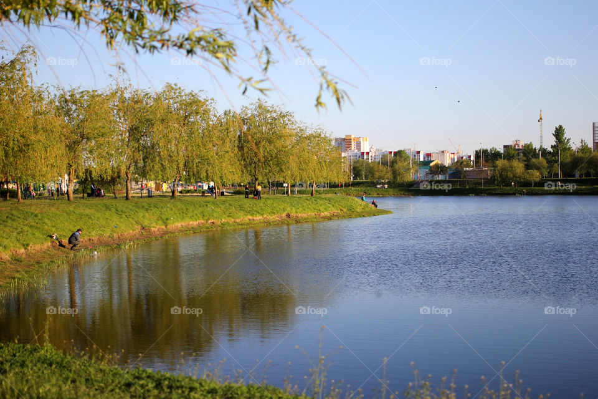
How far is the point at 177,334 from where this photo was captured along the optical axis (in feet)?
47.2

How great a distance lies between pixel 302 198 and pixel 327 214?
4.18m

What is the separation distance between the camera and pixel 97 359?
470 inches

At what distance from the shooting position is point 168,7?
7.35 metres

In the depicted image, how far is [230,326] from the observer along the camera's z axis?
15195mm

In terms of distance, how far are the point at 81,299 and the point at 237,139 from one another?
4655 cm

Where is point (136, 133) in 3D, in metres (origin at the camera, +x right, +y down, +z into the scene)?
(-14.95, -6.05, 49.75)

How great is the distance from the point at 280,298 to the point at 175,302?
11.8ft

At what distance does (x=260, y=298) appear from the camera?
62.7ft

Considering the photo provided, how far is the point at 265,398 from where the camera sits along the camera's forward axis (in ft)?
28.0

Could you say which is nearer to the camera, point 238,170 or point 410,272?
point 410,272

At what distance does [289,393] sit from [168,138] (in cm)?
4327

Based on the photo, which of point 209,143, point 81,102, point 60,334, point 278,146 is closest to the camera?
point 60,334

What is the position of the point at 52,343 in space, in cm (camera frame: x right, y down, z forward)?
(-610, 356, 1338)

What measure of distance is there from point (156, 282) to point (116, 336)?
803 cm

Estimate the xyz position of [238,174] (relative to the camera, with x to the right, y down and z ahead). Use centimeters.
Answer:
(-691, -283, 6203)

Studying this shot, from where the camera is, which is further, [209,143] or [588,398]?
[209,143]

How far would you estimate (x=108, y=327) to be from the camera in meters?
15.0

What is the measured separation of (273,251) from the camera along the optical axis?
1271 inches

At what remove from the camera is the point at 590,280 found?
2212 centimetres

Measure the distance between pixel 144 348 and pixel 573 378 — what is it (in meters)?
9.72

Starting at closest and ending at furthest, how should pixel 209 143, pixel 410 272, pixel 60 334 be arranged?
1. pixel 60 334
2. pixel 410 272
3. pixel 209 143

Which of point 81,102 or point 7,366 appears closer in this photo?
point 7,366
